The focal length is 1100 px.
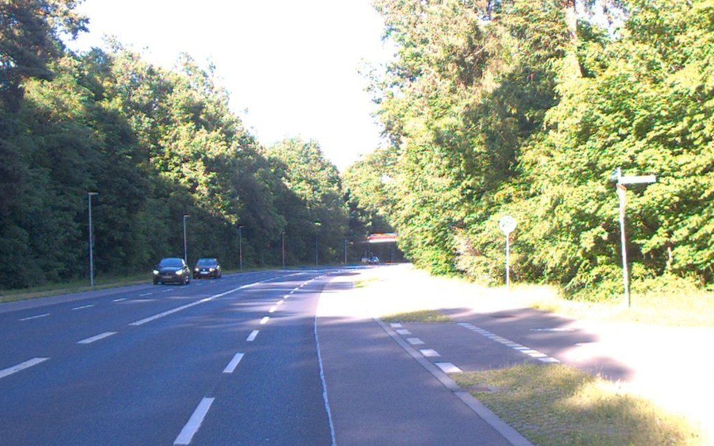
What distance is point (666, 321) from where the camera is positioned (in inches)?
992

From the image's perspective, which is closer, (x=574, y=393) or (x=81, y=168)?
(x=574, y=393)

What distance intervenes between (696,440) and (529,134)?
144ft

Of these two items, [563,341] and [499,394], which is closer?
[499,394]

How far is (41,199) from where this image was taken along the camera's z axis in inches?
2233

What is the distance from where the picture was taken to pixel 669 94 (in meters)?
28.7

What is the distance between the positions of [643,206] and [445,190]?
76.0 ft

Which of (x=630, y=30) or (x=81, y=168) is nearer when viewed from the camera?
(x=630, y=30)

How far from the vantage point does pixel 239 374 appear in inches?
573

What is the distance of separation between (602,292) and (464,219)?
63.4 feet

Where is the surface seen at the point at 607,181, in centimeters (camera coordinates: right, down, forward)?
(713, -112, 3157)

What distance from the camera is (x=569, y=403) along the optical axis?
38.1 feet

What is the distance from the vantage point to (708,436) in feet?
30.5

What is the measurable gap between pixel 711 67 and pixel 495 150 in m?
26.0

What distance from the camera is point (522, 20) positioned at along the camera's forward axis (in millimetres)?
39923

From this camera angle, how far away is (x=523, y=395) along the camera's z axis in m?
12.7

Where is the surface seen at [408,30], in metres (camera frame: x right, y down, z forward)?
(1.89, -6.72, 40.57)

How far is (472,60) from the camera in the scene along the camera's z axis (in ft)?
137

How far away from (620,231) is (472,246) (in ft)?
80.9

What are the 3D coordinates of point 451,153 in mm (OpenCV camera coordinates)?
(4513, -3151, 52877)

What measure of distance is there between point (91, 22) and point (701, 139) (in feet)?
169

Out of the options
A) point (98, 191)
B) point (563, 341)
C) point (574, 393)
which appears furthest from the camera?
point (98, 191)

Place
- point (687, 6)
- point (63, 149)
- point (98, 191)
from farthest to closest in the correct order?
point (98, 191) > point (63, 149) > point (687, 6)
